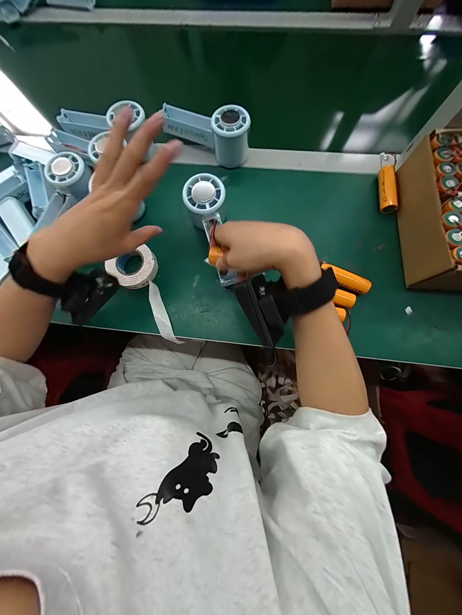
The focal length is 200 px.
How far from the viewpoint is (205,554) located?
0.400ft

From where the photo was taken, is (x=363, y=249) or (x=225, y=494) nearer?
(x=225, y=494)

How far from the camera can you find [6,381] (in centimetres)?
23.0

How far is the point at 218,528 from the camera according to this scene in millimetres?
139

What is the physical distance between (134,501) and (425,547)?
1098 mm

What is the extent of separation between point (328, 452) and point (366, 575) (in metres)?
0.064

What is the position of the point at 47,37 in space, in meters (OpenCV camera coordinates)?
(-0.434, -0.640, 0.485)

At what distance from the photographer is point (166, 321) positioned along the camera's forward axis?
1.019ft

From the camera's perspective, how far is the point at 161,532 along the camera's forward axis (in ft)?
0.436

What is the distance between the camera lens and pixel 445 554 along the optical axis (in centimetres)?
65.3

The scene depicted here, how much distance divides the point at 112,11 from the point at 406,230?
0.760 metres

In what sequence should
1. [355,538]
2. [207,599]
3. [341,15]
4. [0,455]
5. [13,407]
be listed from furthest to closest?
[341,15]
[13,407]
[0,455]
[355,538]
[207,599]

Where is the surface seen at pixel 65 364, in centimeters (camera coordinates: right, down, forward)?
(-45.2, 15.8, 56.2)

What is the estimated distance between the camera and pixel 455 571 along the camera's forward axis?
67.1 cm

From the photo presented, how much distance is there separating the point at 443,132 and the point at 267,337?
35.6cm

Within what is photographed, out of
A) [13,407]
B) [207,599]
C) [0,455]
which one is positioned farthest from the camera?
[13,407]

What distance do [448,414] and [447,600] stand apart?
0.627 meters

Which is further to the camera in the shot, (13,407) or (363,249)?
(363,249)

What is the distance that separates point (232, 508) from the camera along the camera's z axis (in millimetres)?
156

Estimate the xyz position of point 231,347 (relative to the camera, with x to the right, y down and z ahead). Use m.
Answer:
(0.001, 0.102, 0.516)

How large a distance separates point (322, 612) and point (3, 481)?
0.706ft

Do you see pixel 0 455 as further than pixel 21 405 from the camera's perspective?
No

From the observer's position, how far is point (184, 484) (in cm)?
15.7
